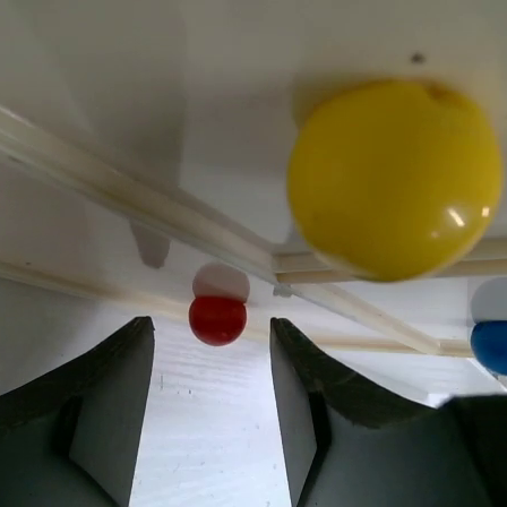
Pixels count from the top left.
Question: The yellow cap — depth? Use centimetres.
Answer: Around 4.0 cm

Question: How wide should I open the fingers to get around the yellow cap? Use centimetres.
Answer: Around 2.1 cm

